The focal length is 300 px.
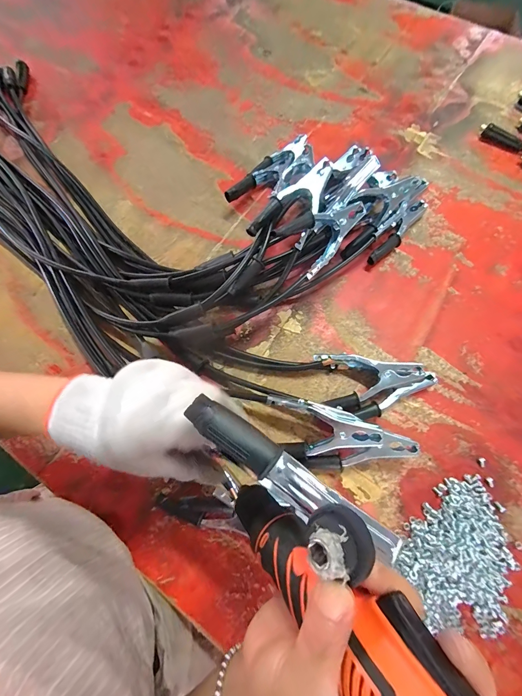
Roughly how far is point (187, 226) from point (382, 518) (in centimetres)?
51.6

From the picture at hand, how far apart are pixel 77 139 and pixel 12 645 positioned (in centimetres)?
75.9

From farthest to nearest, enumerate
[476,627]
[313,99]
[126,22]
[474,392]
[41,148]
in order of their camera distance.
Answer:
[126,22]
[313,99]
[41,148]
[474,392]
[476,627]

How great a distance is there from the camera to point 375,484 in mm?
377

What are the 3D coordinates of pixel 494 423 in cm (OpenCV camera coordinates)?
(31.0, 10.0, 40.1)

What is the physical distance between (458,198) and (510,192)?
95mm

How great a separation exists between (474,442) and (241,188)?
50.6 centimetres

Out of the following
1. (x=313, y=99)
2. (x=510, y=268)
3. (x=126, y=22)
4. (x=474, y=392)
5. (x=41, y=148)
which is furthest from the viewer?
(x=126, y=22)

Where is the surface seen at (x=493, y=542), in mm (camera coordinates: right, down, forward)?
(267, 224, 347)

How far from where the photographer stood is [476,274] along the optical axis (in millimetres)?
477

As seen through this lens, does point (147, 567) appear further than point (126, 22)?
No

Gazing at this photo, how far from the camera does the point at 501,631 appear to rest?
1.066 feet

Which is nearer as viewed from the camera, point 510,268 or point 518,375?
point 518,375

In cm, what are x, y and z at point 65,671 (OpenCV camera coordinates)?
(-10.5, 17.3, 16.2)

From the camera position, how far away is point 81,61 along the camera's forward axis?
65.8 cm

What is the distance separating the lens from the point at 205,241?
1.645ft

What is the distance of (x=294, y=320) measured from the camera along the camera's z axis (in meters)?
0.453

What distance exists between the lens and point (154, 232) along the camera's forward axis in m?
0.510

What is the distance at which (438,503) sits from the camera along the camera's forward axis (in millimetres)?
366

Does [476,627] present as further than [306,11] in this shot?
No

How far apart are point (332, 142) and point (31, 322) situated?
1.996 ft

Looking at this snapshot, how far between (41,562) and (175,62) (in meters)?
0.900

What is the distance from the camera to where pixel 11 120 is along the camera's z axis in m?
0.585
